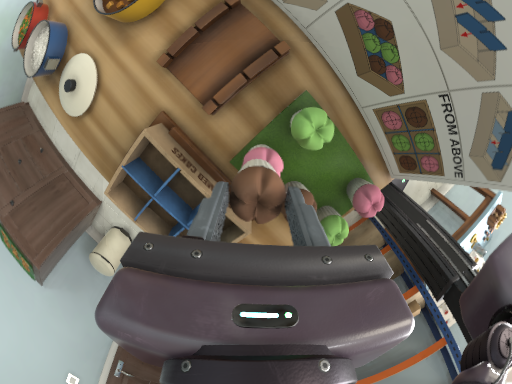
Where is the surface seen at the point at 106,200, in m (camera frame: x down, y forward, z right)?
(0.068, 1.233, -1.192)

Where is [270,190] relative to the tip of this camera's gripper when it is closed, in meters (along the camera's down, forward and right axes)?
(-0.003, -0.018, 0.010)

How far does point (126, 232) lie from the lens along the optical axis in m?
1.320

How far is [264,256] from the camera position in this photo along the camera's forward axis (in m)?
0.071

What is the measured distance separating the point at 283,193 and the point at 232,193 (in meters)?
0.043

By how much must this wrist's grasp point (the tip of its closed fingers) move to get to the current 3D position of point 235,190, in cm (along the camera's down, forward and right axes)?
(-0.3, -1.4, -1.7)

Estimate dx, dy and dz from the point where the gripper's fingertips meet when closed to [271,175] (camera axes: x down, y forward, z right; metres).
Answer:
(-0.015, -0.013, 0.011)

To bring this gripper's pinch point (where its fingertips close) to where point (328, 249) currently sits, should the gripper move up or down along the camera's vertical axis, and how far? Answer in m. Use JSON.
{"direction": "down", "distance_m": 0.022}

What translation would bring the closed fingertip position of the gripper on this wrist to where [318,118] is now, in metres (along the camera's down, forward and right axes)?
(-0.081, 0.027, 0.065)

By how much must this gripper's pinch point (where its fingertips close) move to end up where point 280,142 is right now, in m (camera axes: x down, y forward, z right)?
(-0.071, 0.100, 0.033)

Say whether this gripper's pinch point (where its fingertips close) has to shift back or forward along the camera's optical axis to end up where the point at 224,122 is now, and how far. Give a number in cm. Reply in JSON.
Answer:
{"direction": "forward", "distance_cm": 9.1}

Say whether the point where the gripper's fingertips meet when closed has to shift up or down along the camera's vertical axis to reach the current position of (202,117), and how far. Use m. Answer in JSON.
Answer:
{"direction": "up", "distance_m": 0.106}

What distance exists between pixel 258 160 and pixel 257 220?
0.063 meters

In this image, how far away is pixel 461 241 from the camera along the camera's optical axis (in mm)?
529

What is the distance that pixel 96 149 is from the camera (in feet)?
0.862

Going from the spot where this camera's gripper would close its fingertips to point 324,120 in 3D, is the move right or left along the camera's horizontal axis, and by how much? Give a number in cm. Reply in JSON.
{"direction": "right", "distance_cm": 7.3}

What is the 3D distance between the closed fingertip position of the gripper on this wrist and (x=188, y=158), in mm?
136

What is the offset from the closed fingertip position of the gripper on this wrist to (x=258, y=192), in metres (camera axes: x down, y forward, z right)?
(-0.002, -0.018, 0.001)

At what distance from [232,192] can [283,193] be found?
43 mm

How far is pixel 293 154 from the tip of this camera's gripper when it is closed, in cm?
13.3
